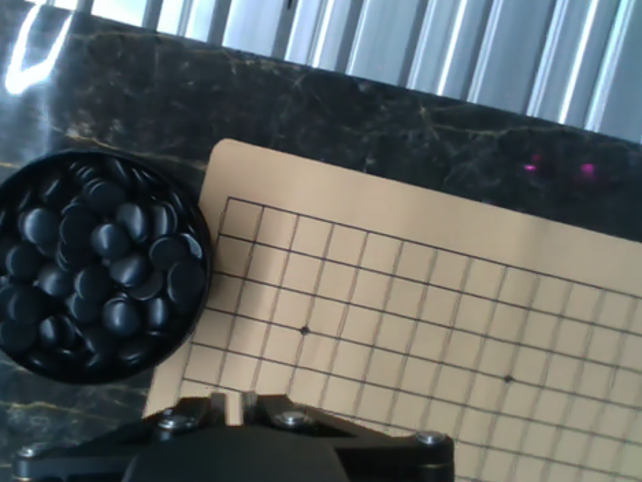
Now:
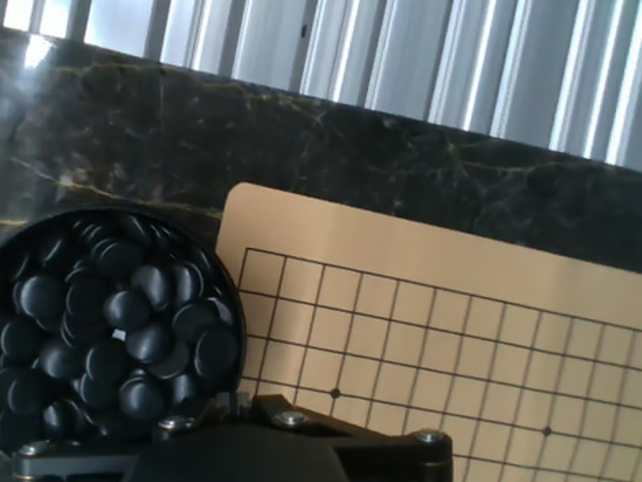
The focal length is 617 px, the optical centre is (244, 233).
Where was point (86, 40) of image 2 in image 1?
[93, 11]
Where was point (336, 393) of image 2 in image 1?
[305, 331]
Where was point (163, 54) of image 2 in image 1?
[160, 23]
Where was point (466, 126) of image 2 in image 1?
[439, 91]
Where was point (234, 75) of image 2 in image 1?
[223, 43]
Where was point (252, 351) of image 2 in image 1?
[227, 288]
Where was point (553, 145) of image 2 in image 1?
[529, 111]
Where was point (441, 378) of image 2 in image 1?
[405, 323]
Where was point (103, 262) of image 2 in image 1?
[91, 198]
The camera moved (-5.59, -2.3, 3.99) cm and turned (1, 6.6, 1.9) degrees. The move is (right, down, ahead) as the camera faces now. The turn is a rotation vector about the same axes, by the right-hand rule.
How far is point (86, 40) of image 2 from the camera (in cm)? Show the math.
Match in image 1: (93, 11)
Lens distortion: small
Corrected for the turn = (93, 11) rotated by (-1, -6.6, -1.9) degrees = (9, 22)
Disparity in x = 9 − 86 = -77 px
Pixels from centre = 9 − 244 = -235 px
Depth = (focal length × move right − pixels from centre × move ahead) / disparity = (617 × (-5.59) − (-235) × 3.99) / (-77) = (-3449.03 − (-937.65)) / (-77) = -2511.38 / (-77) = 32.6 cm
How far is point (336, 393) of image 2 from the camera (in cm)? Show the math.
Match in image 1: (305, 331)
Lens distortion: small
Corrected for the turn = (305, 331) rotated by (-1, -6.6, -1.9) degrees = (237, 341)
Disparity in x = 237 − 336 = -99 px
Pixels from centre = 237 − 244 = -7 px
Depth = (focal length × move right − pixels from centre × move ahead) / disparity = (617 × (-5.59) − (-7) × 3.99) / (-99) = (-3449.03 − (-27.93)) / (-99) = -3421.1 / (-99) = 34.6 cm
